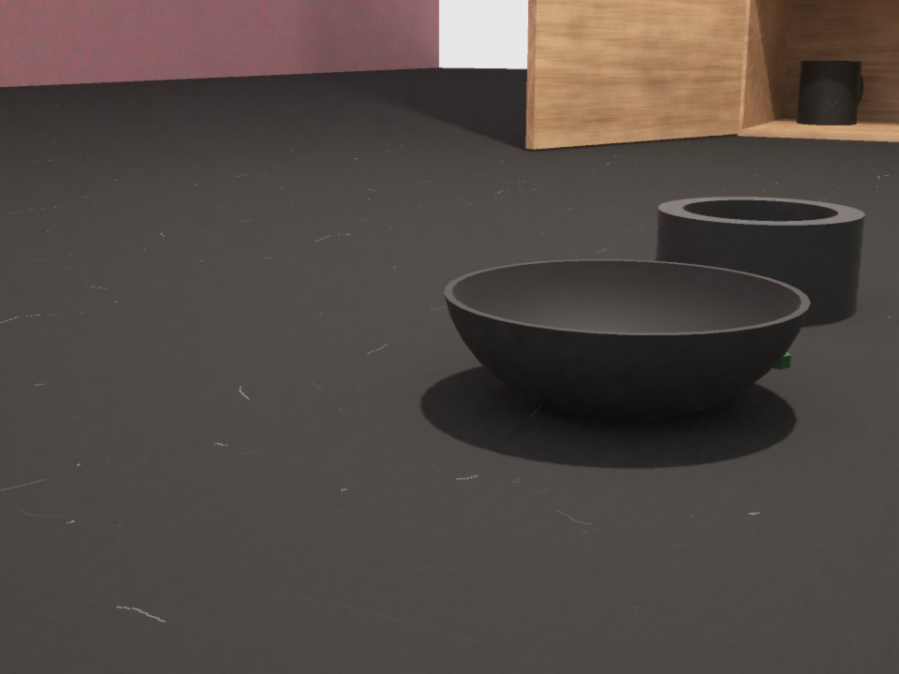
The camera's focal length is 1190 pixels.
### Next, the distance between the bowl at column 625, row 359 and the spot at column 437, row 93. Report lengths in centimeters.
Around 260.2 centimeters, point to point.

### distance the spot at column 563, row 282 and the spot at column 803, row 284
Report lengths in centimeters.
It's about 13.3 centimeters.

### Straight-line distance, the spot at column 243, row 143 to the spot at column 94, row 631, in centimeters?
~129.8 centimeters

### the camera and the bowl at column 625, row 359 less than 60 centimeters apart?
yes

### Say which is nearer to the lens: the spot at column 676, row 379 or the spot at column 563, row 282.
the spot at column 676, row 379

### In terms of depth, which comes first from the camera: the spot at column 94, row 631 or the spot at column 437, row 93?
The spot at column 94, row 631 is nearer.

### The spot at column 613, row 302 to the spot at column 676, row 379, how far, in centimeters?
Roughly 11.6 centimeters.

